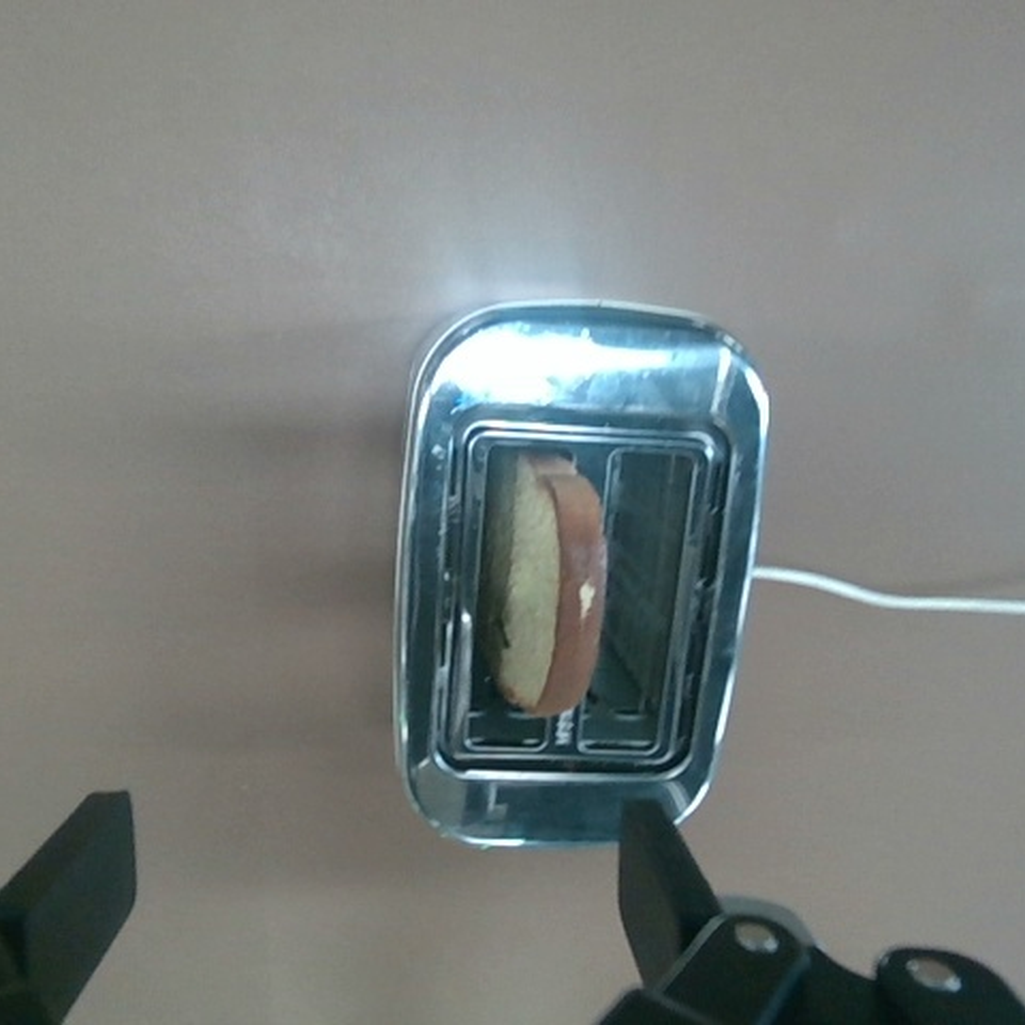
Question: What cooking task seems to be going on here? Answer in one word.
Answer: Toasting

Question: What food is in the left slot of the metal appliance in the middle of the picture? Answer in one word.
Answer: Bread

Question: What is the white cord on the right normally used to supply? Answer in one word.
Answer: Electricity

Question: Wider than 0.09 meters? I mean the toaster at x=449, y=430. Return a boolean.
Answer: True

